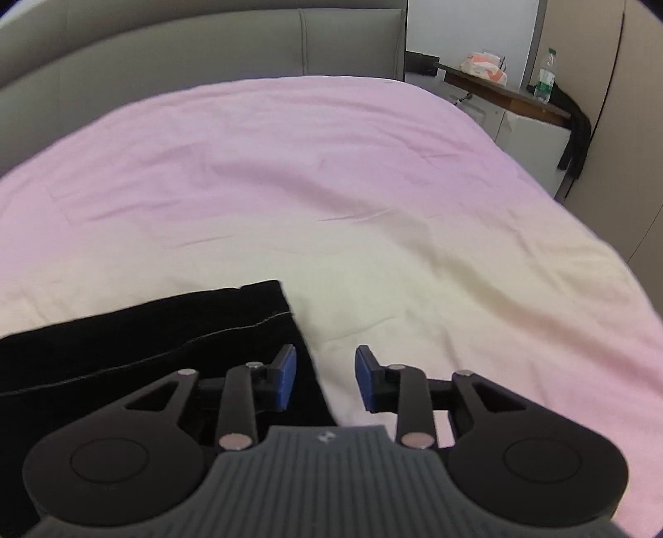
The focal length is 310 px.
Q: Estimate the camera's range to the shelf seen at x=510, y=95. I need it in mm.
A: 721 millimeters
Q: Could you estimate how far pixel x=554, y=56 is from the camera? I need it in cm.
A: 79.9 centimeters
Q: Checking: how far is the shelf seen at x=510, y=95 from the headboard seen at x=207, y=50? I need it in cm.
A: 85.9 centimeters
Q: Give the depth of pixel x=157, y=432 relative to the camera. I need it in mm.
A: 55 millimeters
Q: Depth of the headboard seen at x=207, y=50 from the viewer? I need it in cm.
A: 53.1 centimeters
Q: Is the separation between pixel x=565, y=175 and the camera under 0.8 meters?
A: No
